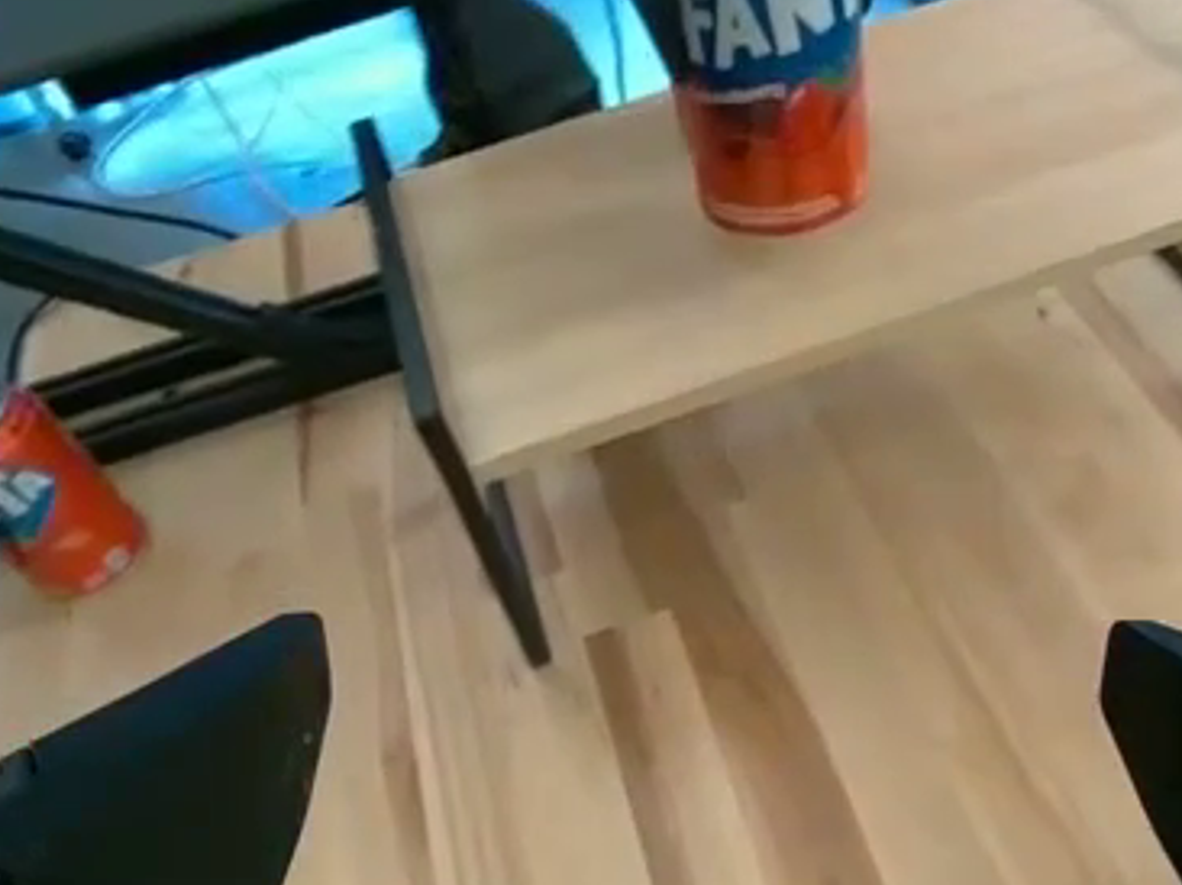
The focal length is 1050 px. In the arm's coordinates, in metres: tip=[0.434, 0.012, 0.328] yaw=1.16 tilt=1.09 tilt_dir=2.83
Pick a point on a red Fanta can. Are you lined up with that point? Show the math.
Red Fanta can: pixel (770, 59)
Spot straight below the gripper: below the picture
Gap right in the picture ~ 0.015 m
Gap up in the picture ~ 0.276 m
Picture right, in the arm's axes = (cos(yaw), sin(yaw)) = (cos(1.16), sin(1.16)) = (0.399, 0.917)
Picture up, in the arm's axes = (-sin(yaw), cos(yaw)) = (-0.917, 0.399)
Move = gap right * picture right + gap up * picture up = 0.015 * (0.399, 0.917) + 0.276 * (-0.917, 0.399) = (-0.247, 0.124) m
Goal = tip + move = (0.434, 0.012) + (-0.247, 0.124) = (0.187, 0.136) m
Length of the move = sqrt((-0.247)**2 + 0.124**2) = 0.276 m
Lined up (within 0.02 m)? 0.276 >= 0.02, so no
